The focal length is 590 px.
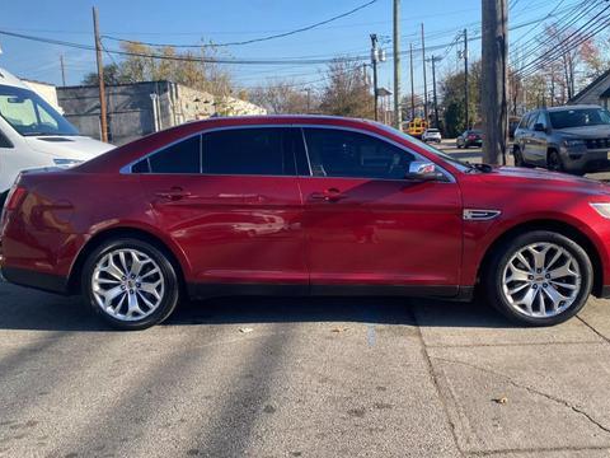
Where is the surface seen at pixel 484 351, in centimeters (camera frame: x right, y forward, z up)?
(124, 403, -85)

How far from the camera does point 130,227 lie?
184 inches

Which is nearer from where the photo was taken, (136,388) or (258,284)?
(136,388)

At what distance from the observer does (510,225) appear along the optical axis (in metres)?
4.35

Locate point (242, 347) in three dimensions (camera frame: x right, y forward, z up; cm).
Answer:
(-46, 430, -86)

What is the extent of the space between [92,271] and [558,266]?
11.9 feet

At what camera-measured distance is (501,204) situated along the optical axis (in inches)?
171

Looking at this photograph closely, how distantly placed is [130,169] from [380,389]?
8.61 ft

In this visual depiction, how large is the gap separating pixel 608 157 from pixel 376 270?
942 centimetres

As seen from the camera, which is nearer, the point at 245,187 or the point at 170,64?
the point at 245,187

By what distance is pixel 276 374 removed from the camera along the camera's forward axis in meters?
3.84

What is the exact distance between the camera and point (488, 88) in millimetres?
8570

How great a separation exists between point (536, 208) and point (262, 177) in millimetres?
2082

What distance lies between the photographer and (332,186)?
4480mm

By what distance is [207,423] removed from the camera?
3238 millimetres

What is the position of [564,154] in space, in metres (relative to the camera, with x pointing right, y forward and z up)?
(5.34, 11.96, 1.53)

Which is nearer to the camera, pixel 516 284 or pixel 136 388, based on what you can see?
pixel 136 388

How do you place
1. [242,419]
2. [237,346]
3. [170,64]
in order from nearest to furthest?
[242,419] → [237,346] → [170,64]

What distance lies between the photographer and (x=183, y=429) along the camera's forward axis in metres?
3.19

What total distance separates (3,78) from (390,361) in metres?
7.51

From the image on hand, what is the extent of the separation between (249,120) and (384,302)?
196 centimetres

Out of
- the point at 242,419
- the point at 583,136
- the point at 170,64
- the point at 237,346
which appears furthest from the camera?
the point at 170,64

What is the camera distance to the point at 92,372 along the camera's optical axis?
13.1 ft
